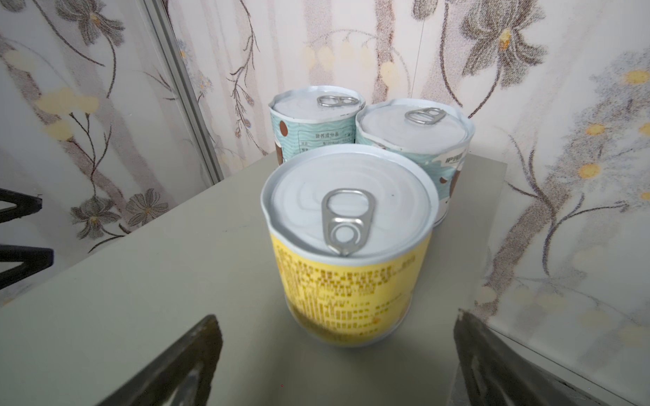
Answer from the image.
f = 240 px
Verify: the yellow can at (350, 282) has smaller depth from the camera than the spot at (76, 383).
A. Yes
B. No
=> A. Yes
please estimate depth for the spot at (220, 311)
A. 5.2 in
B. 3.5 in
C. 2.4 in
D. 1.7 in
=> A. 5.2 in
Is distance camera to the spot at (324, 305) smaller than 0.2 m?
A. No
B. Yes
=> B. Yes
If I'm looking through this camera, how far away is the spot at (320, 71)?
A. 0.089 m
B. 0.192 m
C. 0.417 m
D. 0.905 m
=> C. 0.417 m
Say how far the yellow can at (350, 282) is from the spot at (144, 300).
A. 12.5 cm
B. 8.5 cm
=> A. 12.5 cm
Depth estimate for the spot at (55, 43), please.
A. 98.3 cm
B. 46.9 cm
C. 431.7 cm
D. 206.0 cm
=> B. 46.9 cm
